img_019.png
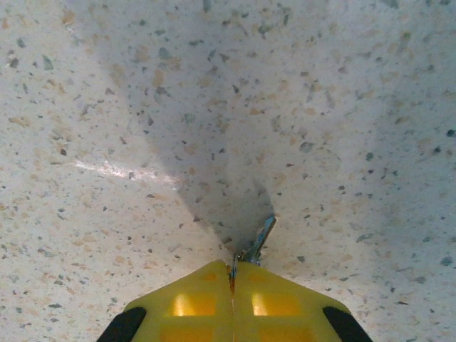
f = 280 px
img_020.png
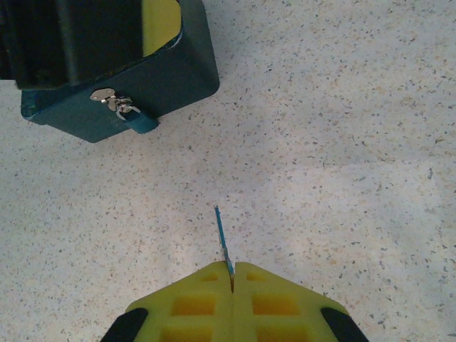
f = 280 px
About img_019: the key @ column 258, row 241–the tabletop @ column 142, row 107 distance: 55 mm.
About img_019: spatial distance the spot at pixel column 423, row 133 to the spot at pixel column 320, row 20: 41 mm.
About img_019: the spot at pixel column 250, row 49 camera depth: 70 mm.
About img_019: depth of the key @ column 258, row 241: 92 mm.
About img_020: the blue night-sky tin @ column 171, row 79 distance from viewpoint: 236 mm.
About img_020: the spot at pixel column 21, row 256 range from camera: 316 mm.
